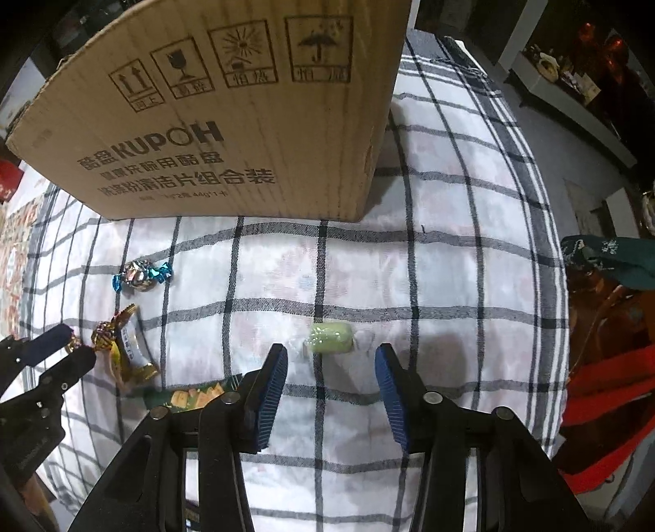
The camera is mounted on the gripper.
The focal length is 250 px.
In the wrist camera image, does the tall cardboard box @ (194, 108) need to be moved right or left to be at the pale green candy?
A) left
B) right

B

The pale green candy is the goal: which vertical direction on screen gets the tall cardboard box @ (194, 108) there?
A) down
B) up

A

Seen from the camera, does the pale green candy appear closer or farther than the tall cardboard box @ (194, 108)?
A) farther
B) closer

A

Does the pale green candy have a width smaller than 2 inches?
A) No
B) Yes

B

